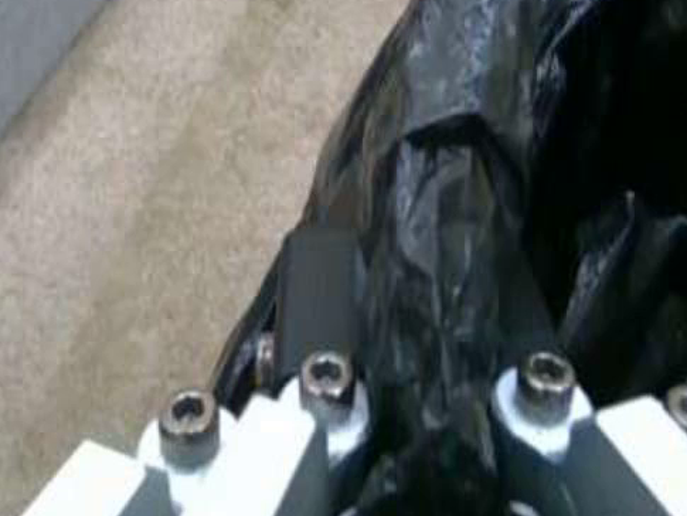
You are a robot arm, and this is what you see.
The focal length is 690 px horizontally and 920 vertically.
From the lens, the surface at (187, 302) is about 51.9 cm away.
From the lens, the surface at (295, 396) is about 9.7 cm away.
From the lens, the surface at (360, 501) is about 9.7 cm away.
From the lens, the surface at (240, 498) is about 7.9 cm away.
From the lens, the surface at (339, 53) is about 70.5 cm away.
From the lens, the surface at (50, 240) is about 52.2 cm away.
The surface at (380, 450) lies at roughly 9.6 cm from the camera.
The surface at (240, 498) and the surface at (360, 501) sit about 2.3 cm from each other.
